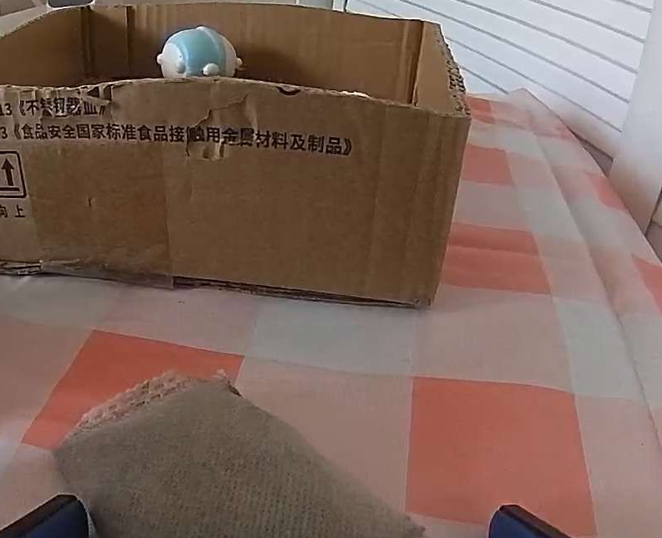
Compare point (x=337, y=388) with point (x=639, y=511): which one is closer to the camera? point (x=639, y=511)
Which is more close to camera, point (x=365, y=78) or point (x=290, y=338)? point (x=290, y=338)
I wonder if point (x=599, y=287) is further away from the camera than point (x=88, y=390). yes
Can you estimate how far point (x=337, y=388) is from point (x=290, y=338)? 1 inch
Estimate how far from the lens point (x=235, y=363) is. 8 inches
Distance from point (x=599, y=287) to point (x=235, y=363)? 6 inches
